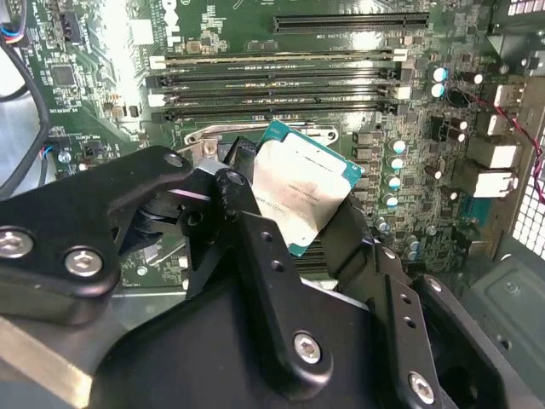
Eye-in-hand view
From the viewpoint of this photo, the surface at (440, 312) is 106 millimetres away.
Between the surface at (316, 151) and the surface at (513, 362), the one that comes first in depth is the surface at (316, 151).
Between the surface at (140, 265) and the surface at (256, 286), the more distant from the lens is the surface at (140, 265).
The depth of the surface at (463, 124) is 217 millimetres.
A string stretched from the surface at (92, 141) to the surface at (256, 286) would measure 201 millimetres.
